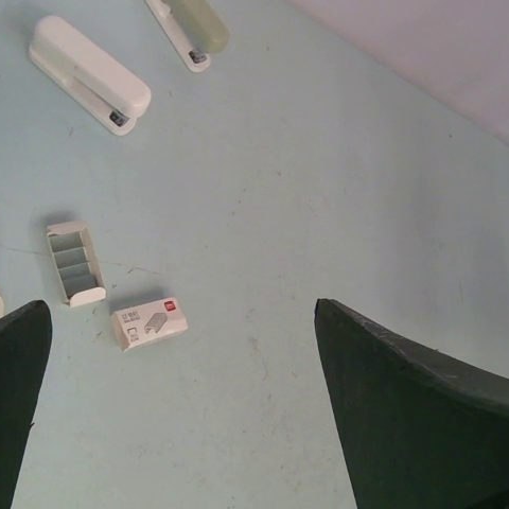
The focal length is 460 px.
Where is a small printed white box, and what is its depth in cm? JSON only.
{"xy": [152, 322], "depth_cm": 35.6}
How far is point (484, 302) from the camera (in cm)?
65.2
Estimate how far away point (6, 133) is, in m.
0.354
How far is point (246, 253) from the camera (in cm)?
44.8
